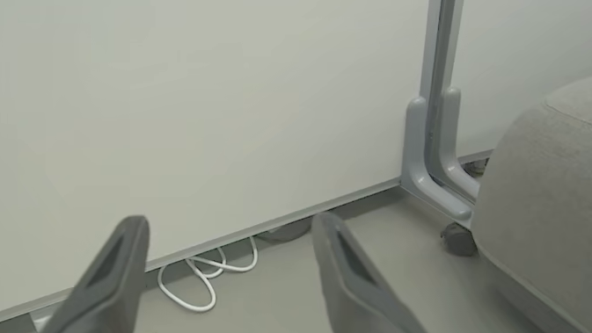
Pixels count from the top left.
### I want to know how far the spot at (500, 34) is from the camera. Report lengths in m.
Estimated at 0.856 m.

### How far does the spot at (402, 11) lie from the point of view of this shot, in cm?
Around 73.4 cm.

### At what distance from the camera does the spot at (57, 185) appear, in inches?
About 23.0 in.

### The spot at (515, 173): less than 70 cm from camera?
Yes.

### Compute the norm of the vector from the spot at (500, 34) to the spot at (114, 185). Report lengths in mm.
About 742 mm, straight-line.

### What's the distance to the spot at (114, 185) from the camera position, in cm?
Estimated at 62.5 cm.

